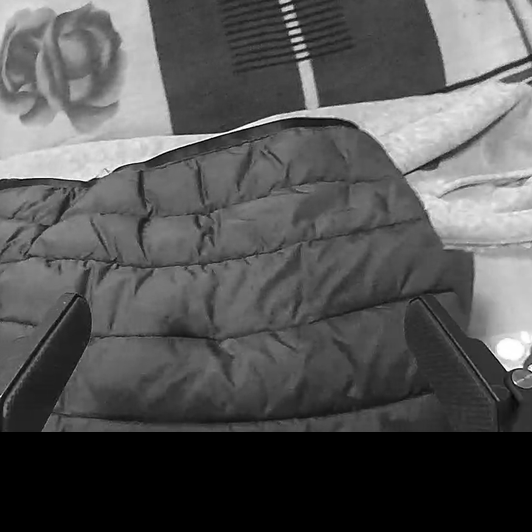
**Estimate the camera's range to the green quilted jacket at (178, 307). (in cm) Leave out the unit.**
16.9

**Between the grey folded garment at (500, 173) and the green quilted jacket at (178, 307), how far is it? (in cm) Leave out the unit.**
27.0

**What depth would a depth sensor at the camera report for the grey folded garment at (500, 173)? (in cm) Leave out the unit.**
27.2

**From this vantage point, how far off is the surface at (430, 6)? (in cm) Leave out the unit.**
29.8

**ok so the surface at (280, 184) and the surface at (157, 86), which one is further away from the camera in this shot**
surface at (157, 86)

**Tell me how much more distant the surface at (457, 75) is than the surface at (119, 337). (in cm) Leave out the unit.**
16.0

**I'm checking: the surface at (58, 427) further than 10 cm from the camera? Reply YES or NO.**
YES

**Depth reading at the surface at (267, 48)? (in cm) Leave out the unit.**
33.8

